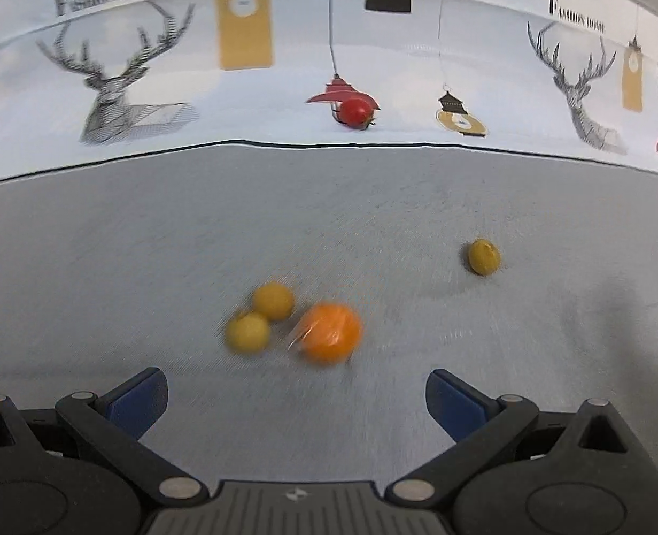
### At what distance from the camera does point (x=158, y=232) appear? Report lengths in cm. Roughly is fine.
27

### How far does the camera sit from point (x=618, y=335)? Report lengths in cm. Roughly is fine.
28

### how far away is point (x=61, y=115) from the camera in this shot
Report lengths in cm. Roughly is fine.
33

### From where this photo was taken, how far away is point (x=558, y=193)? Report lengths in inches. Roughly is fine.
14

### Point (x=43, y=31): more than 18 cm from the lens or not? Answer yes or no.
Yes.

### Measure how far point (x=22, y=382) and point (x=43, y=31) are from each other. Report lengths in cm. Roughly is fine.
38

